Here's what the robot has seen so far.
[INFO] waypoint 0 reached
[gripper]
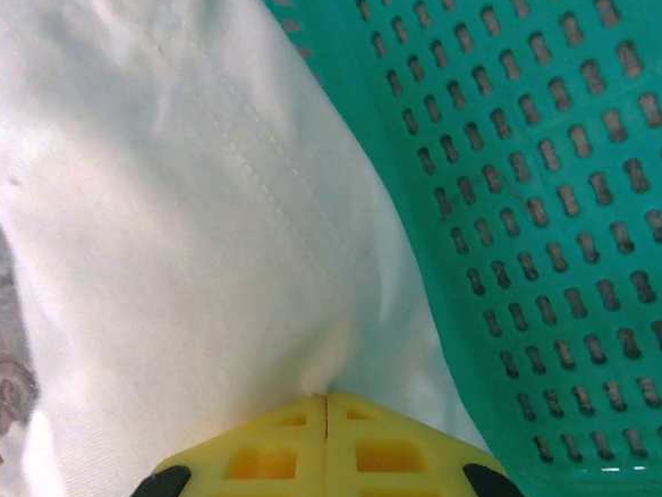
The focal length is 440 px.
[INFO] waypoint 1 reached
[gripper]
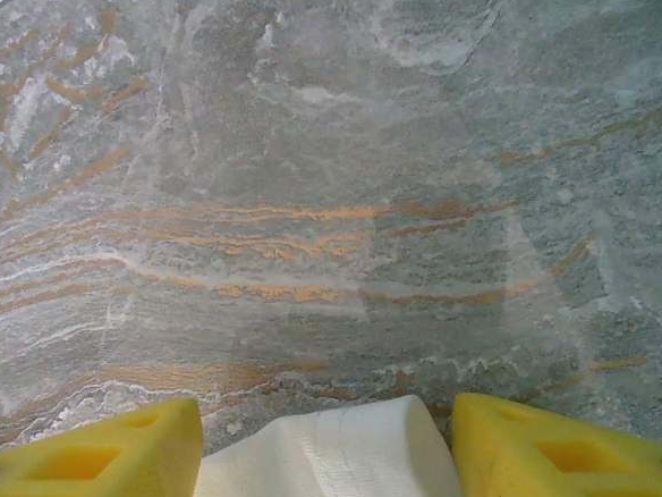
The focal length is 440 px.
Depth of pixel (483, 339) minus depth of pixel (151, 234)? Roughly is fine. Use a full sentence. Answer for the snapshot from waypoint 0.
Depth-wise, pixel (483, 339) exceeds pixel (151, 234) by 7 cm.
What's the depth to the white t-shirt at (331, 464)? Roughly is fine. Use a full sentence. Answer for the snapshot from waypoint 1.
From where the picture was taken, the white t-shirt at (331, 464) is about 8 cm away.
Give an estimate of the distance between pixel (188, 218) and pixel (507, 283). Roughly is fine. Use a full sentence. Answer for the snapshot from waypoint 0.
Pixel (188, 218) and pixel (507, 283) sit about 11 cm from each other.
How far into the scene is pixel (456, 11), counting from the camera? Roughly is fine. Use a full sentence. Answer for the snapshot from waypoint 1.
The photo places pixel (456, 11) at a depth of 9 cm.
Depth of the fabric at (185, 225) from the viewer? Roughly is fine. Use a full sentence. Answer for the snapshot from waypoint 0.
The photo places the fabric at (185, 225) at a depth of 9 cm.
